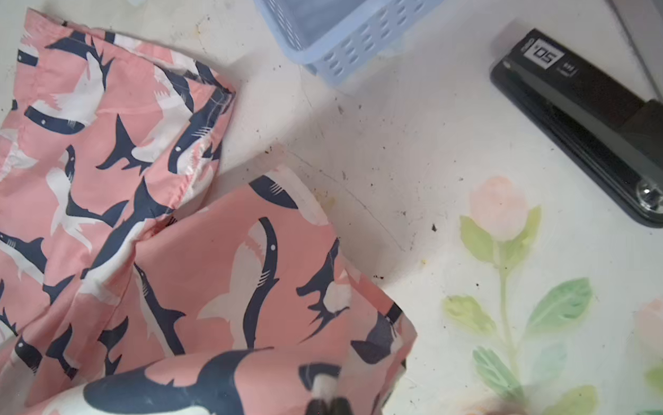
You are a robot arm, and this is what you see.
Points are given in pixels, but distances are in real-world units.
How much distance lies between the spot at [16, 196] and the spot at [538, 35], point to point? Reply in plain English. Straight line: 20.6 inches.
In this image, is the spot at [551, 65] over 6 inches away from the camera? yes
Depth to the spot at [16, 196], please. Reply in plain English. Looks like 15.6 inches.
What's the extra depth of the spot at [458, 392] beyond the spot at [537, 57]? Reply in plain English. Roughly 1.7 inches.
